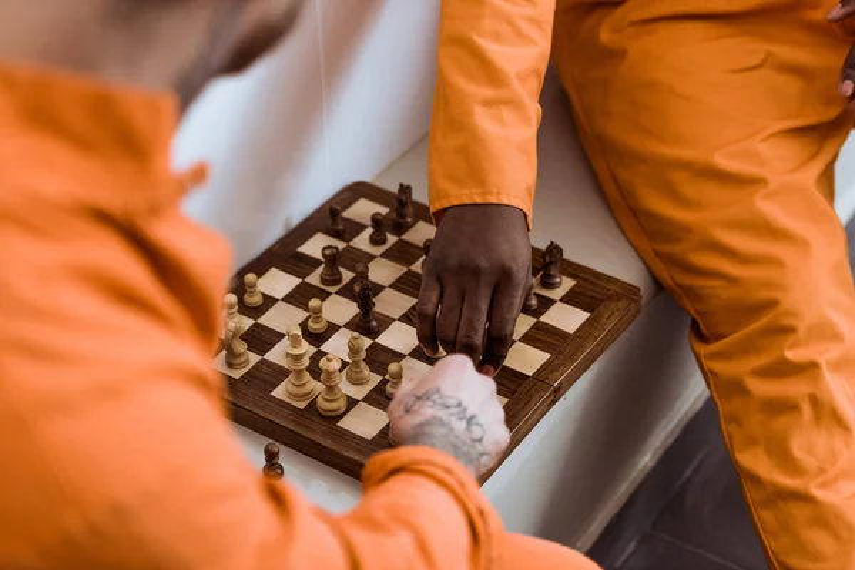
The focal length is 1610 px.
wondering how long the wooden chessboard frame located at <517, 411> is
About 0.39 metres.
